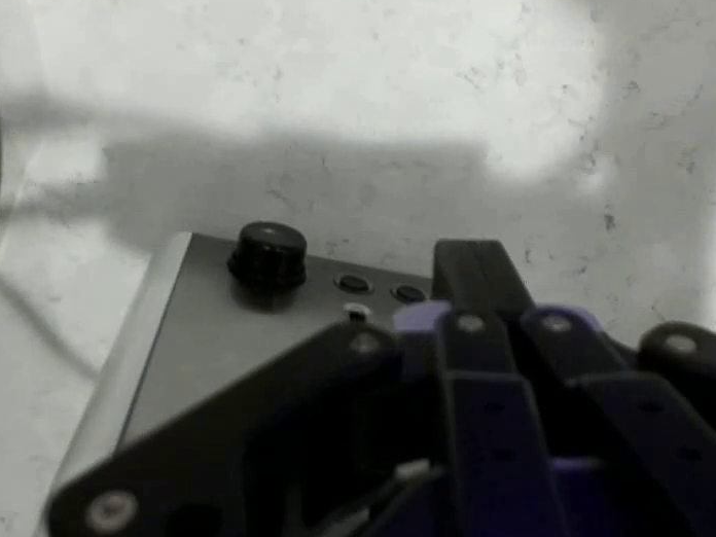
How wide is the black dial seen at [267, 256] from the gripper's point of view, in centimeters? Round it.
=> Roughly 3 centimeters
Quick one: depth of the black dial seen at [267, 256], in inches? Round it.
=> Roughly 11 inches
